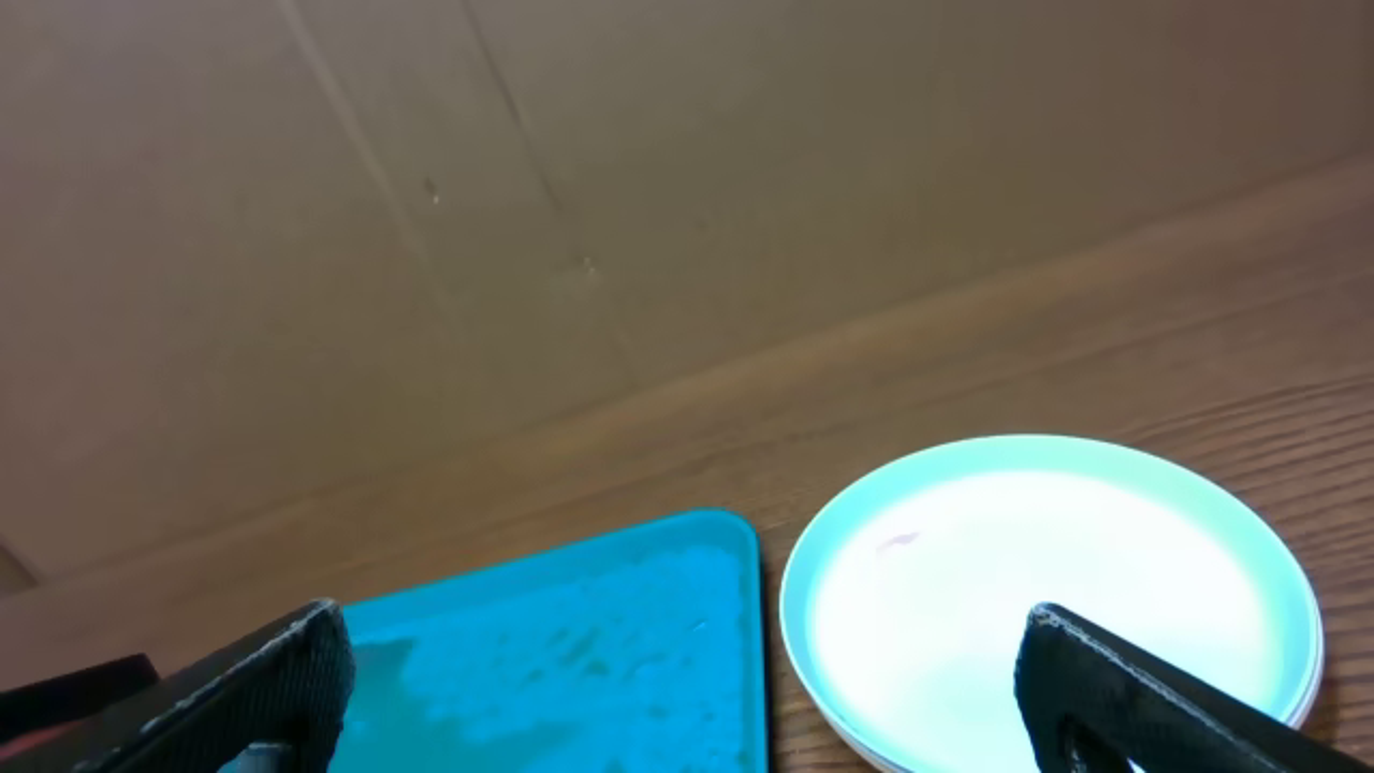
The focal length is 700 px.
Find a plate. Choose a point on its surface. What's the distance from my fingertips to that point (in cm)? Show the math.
Where the fingertips would meet: at (679, 639), depth ≈ 9.5 cm
Plate: at (999, 524), depth ≈ 33.0 cm
Ahead = object depth - fingertip depth = 33.0 - 9.5 = 23.5 cm
Right of the fingertips ≈ 15.2 cm
Down from the fingertips ≈ 3.2 cm
Total distance = √(ahead² + right² + down²) = √(23.5² + 15.2² + 3.2²) = 28.2 cm
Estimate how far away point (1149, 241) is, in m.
0.54
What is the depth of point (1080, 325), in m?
0.47
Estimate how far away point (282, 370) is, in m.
0.70
